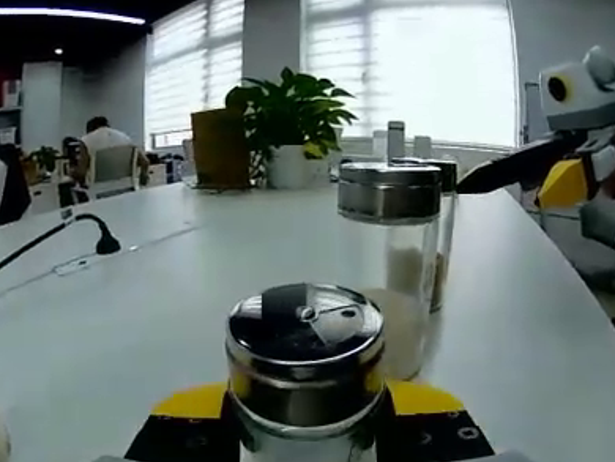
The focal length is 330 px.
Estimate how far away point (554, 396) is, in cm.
14.1
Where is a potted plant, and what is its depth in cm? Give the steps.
Pixel: (294, 115)
Opposite edges: (248, 142), (343, 108)
Span in pixels = sqrt((343 - 248)**2 + (142 - 108)**2) = 101 px
Actual span ~ 29.3 cm
Distance = focal length * actual span / span in pixels = 330 * 29.3 / 101 = 95.7 cm
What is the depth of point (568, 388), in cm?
14.4
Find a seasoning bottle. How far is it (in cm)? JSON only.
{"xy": [388, 202], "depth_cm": 14.3}
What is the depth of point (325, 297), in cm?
9.4
